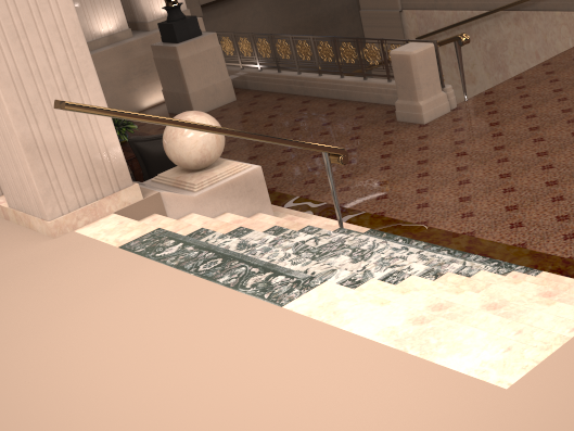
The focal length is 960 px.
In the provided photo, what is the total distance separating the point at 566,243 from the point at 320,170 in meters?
3.45

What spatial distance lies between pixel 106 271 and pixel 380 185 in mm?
3759

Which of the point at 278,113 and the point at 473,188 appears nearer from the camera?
the point at 473,188

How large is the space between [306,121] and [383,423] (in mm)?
8225

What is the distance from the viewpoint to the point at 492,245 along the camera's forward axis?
7478 mm

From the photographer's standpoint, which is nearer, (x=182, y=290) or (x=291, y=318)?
(x=291, y=318)

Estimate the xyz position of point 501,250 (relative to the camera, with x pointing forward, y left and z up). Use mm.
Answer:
(7365, -1680, -268)

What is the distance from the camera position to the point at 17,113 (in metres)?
6.74

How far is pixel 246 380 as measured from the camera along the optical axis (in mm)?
4534

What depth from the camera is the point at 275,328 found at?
16.3 feet

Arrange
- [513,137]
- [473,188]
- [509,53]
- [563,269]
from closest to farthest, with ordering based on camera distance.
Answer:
[563,269] < [473,188] < [513,137] < [509,53]

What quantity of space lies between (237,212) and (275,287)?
8.45 feet

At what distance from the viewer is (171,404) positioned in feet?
14.8

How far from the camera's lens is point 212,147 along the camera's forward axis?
7889 millimetres

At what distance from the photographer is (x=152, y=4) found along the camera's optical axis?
14456 mm

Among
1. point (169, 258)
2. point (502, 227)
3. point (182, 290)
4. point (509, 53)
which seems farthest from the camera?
point (509, 53)

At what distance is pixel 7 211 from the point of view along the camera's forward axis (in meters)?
7.56

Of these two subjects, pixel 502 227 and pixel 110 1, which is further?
pixel 110 1

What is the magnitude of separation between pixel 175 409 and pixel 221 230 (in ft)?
9.26

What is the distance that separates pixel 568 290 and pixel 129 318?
2.71m

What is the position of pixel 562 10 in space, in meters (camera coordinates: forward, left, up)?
(14.35, -4.17, 3.11)

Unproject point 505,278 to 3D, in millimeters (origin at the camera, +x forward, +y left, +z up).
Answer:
(5962, -1383, -397)

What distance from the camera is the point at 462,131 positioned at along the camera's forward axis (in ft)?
33.5
